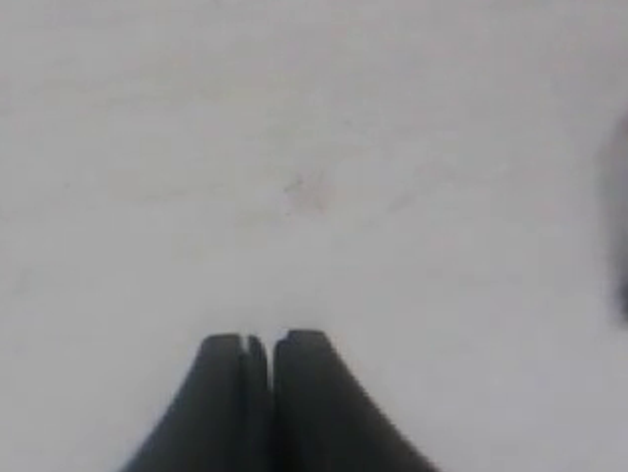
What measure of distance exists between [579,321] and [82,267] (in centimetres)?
17.8

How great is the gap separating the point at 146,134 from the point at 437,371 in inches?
5.32

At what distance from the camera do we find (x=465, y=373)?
0.346 m

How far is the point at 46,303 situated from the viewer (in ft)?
1.077

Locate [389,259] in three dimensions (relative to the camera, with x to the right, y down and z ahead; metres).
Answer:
(0.027, 0.009, 0.357)

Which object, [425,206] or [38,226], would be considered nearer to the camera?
[38,226]

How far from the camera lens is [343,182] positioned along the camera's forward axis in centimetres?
36.6

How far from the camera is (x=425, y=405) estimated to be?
339mm

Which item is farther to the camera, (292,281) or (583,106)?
(583,106)

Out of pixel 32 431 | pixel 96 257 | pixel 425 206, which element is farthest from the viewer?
pixel 425 206

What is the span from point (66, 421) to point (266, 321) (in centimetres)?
7.4

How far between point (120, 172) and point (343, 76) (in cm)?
9.7

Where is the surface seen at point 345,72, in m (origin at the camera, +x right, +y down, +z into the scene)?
(0.013, -0.065, 0.385)

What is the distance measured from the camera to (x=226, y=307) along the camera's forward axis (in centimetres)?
33.9

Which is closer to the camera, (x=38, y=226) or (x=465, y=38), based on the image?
(x=38, y=226)

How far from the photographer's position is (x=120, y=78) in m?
0.366

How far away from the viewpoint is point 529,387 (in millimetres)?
348

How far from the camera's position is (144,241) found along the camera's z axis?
13.51 inches

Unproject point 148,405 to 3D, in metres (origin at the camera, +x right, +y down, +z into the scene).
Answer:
(-0.054, 0.055, 0.322)

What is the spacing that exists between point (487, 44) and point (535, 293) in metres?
0.107

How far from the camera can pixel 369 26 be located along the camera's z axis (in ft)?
1.297

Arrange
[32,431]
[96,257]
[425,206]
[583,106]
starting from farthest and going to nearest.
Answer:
1. [583,106]
2. [425,206]
3. [96,257]
4. [32,431]

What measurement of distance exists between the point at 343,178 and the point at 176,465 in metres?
0.285
